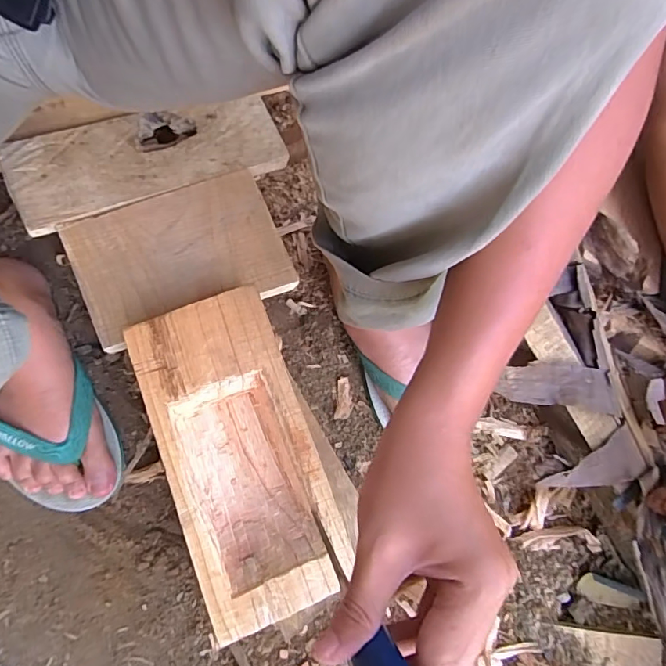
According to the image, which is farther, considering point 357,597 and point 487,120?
point 357,597

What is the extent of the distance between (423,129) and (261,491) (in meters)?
0.337

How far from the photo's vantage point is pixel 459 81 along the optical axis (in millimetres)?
151

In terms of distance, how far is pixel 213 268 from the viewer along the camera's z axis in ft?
1.523

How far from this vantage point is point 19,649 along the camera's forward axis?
402 millimetres

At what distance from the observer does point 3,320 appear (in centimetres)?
34.2

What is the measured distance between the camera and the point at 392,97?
0.165 metres

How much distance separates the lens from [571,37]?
13.5 centimetres

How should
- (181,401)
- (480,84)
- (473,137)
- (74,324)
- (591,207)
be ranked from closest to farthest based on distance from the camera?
1. (480,84)
2. (473,137)
3. (591,207)
4. (181,401)
5. (74,324)

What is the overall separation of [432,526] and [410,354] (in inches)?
10.59

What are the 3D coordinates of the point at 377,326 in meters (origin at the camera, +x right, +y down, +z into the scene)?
(0.034, -0.005, 0.383)

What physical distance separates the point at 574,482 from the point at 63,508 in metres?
0.491

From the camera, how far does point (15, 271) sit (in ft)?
1.458

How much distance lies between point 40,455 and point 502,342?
0.394m

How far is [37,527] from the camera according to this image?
441mm

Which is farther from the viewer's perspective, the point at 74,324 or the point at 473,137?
the point at 74,324

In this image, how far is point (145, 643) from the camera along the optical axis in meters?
0.425

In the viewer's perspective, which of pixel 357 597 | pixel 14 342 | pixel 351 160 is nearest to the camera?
pixel 351 160

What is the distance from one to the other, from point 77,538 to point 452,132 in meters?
0.466

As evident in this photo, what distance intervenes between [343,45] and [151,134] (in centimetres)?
40.9

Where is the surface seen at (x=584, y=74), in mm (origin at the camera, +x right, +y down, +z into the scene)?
(75, -77, 150)

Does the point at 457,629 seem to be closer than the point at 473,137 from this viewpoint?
No

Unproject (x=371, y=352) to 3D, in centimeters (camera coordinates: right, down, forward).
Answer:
(3.8, 2.0, 49.8)
